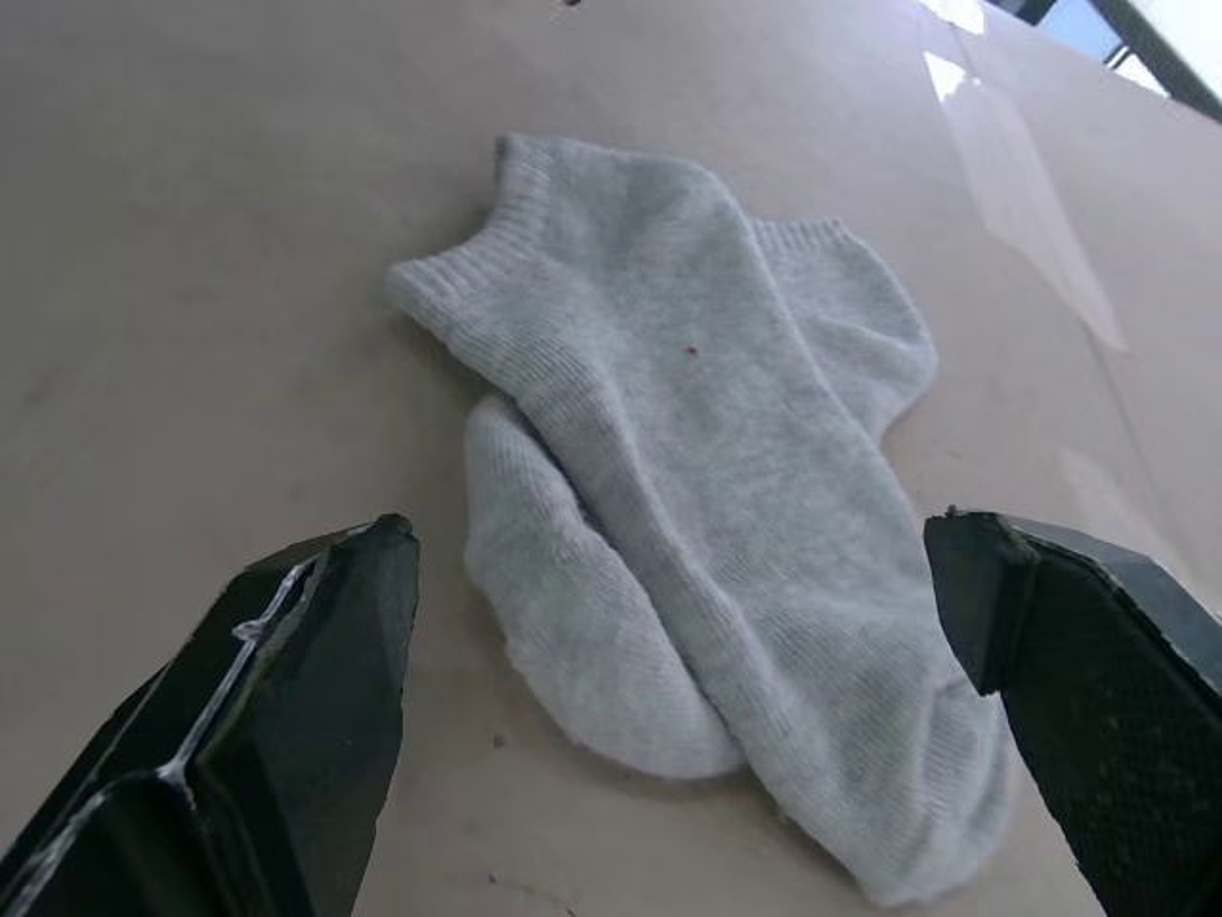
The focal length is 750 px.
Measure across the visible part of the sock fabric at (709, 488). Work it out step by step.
Physical size ≈ 15.5 cm
Edges: (613, 152), (808, 832)
Size in the image = √((808 − 613)² + (832 − 152)²) = 707 px
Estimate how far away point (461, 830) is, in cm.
10.3
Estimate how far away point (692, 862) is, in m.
0.115
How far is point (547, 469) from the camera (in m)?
0.130
